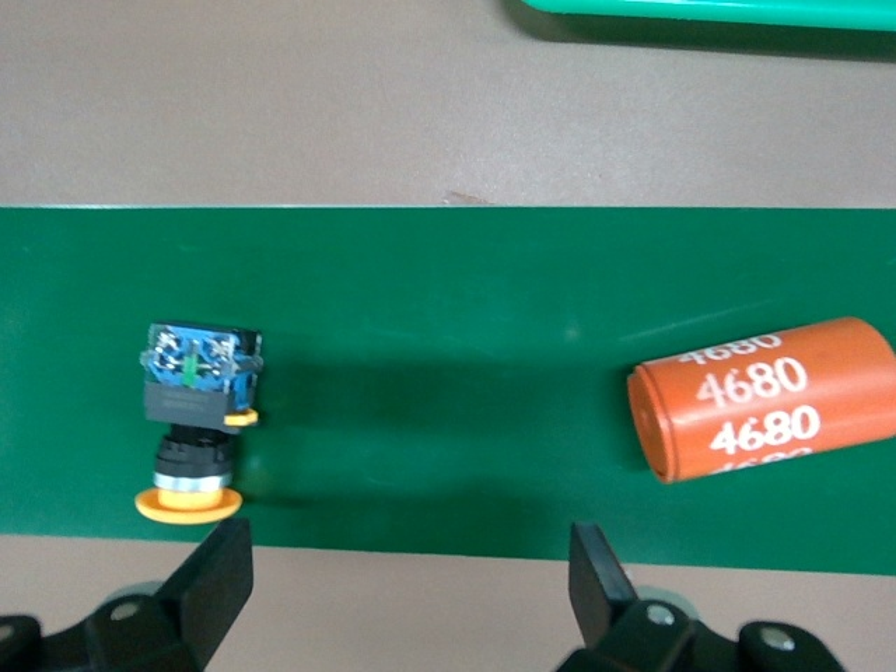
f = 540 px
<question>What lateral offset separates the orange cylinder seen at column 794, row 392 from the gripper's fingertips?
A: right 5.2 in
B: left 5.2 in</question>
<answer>A</answer>
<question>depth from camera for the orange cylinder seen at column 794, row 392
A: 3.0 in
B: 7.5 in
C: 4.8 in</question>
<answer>B</answer>
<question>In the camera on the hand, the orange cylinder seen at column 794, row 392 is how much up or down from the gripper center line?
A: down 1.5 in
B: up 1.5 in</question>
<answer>B</answer>
